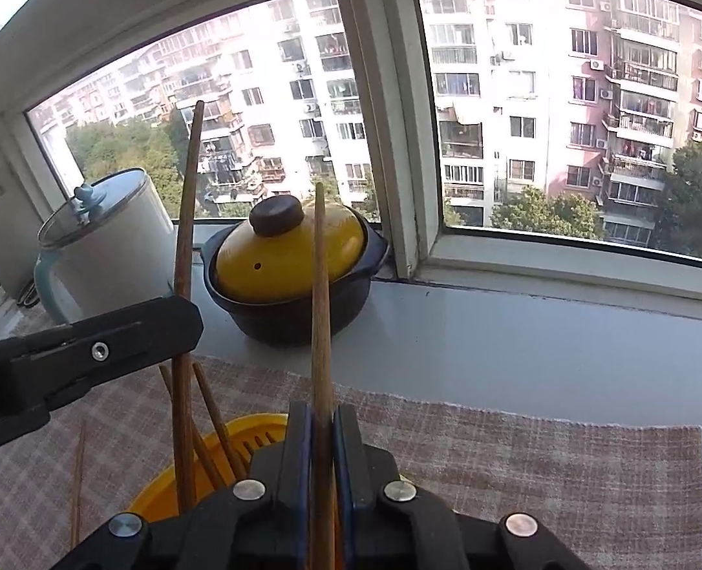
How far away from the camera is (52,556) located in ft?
0.722

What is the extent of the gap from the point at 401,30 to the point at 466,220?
224mm

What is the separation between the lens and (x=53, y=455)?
309 mm

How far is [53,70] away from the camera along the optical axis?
0.375 meters

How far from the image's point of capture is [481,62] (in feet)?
1.025

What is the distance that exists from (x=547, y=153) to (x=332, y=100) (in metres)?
0.227

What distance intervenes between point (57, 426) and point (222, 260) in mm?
276

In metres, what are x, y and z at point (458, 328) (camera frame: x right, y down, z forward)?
(0.105, 0.041, 0.375)

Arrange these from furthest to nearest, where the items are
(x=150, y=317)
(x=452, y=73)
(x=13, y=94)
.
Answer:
(x=13, y=94)
(x=452, y=73)
(x=150, y=317)

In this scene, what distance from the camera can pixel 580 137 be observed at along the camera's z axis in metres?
0.324

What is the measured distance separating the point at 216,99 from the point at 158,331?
414 mm

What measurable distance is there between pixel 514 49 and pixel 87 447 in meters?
0.563

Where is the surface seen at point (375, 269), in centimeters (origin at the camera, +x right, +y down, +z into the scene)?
(2.1, -1.3, 33.7)

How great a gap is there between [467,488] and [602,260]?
29.1 centimetres

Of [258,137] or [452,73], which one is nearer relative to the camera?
[452,73]

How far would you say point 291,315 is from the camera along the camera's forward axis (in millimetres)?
336

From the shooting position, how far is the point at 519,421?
28.2 cm

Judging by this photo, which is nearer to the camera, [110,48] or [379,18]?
[379,18]

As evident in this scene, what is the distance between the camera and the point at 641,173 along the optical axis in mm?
318

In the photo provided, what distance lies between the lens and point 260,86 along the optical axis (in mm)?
398

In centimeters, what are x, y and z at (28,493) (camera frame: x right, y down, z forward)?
(-33.7, 21.7, 27.1)

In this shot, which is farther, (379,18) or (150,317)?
(379,18)

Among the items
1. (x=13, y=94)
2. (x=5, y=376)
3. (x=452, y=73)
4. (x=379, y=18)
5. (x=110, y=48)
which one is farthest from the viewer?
(x=13, y=94)
